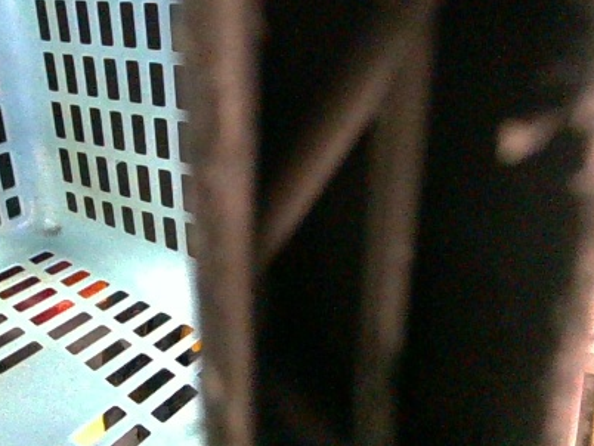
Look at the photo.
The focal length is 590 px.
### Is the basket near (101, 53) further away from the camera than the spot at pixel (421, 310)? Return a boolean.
True

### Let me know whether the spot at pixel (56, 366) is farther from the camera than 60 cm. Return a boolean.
False

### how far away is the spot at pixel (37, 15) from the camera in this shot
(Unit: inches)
11.8 in.

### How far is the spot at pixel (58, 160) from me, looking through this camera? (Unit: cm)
33.4 cm.

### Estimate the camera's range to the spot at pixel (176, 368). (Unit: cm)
26.8 cm.

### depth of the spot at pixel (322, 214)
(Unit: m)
0.088 m.

